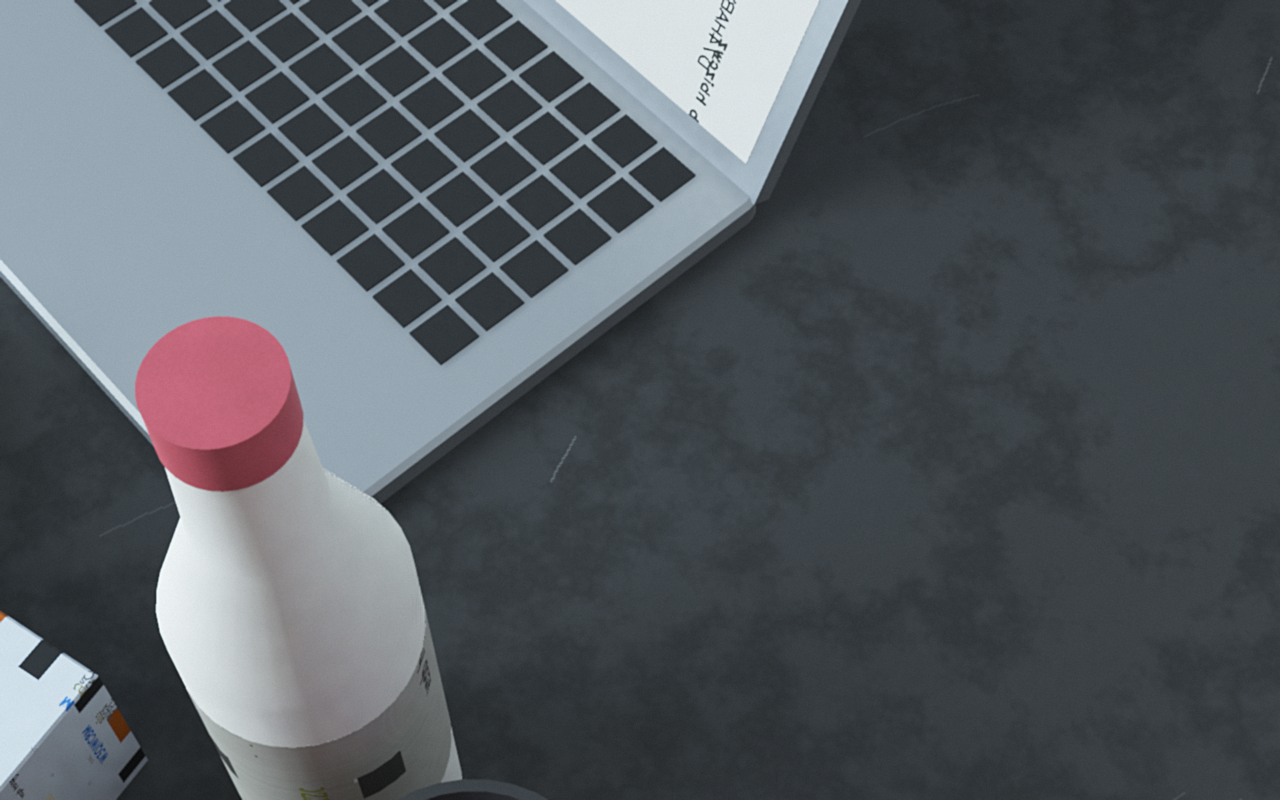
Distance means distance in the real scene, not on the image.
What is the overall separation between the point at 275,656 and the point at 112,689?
182 mm

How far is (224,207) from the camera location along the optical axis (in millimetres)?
685

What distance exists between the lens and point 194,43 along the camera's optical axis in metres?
0.720

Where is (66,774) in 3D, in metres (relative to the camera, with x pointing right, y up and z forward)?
(-0.156, -0.102, 0.557)

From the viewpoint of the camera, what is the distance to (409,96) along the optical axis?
2.322 ft

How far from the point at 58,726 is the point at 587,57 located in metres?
0.304

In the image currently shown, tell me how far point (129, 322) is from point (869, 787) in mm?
278

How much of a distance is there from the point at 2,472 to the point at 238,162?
13.1 cm

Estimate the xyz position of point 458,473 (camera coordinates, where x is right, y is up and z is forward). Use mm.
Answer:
(-57, -23, 647)

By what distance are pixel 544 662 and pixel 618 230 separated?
0.495 feet

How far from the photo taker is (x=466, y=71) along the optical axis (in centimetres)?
71.3

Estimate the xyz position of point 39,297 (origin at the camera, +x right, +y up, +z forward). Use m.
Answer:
(-0.195, 0.033, 0.667)

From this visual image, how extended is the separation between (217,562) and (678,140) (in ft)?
1.023

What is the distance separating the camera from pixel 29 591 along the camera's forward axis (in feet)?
2.057

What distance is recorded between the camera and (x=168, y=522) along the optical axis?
0.639 m

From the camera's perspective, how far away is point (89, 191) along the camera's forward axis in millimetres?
689

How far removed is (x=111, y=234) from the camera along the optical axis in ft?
2.231

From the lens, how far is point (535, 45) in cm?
71.9
